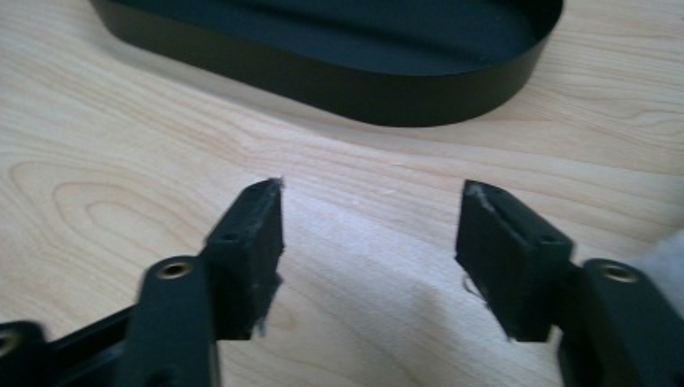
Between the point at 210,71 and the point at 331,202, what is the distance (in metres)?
0.112

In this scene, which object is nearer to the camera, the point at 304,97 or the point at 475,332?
the point at 475,332

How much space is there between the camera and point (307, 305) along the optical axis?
121 millimetres

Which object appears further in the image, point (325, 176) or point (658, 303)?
point (325, 176)

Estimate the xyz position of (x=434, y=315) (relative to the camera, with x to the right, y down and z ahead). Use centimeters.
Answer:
(3.1, 4.1, 11.7)

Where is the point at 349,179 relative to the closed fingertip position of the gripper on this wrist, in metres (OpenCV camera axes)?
(-0.005, -0.012, 0.037)

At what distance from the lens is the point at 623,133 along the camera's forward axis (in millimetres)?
158

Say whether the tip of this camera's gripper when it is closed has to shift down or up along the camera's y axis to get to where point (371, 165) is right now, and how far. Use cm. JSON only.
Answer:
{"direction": "up", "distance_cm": 1.9}

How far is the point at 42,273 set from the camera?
0.432 feet

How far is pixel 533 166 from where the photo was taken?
0.150 metres

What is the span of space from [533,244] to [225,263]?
0.201ft

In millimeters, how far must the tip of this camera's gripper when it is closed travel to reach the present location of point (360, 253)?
24

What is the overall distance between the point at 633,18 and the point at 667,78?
5.6 cm

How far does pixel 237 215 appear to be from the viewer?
0.079 meters

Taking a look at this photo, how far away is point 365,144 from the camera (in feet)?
0.527

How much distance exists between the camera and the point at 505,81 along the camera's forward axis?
0.510ft

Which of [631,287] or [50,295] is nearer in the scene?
[631,287]

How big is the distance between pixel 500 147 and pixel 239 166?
0.117 meters

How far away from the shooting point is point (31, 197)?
0.499 ft

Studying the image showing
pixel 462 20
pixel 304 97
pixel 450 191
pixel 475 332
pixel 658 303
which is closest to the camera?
pixel 658 303

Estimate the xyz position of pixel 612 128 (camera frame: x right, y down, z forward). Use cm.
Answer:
(12.5, -3.0, 16.0)

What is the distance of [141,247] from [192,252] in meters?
0.021

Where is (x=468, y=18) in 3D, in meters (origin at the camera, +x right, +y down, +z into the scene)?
(0.077, -0.105, 0.210)

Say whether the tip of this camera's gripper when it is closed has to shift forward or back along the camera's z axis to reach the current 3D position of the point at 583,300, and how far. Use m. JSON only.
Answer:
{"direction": "back", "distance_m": 0.048}

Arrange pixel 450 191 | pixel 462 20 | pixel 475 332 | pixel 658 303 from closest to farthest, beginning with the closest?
pixel 658 303
pixel 475 332
pixel 450 191
pixel 462 20

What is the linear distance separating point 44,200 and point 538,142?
219 mm

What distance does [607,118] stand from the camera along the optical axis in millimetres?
164
